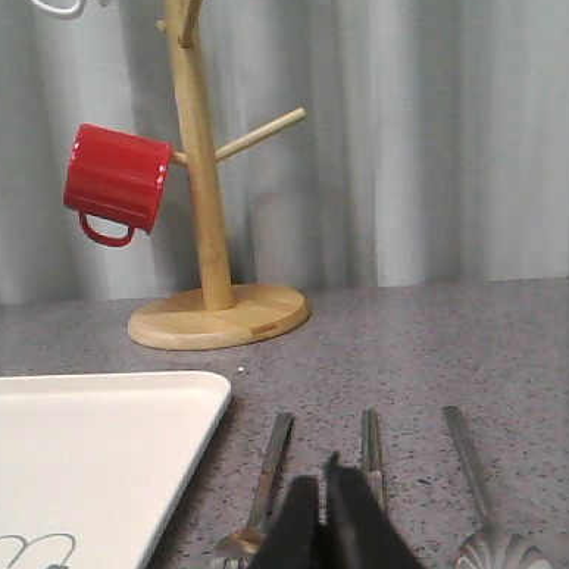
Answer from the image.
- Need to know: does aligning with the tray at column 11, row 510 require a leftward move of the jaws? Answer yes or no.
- yes
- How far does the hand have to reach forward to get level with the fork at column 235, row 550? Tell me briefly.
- Close to 12.9 cm.
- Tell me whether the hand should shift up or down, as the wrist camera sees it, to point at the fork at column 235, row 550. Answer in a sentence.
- Go down to aim at the fork at column 235, row 550.
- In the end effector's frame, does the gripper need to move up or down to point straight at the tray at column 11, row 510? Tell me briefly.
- Shift down.
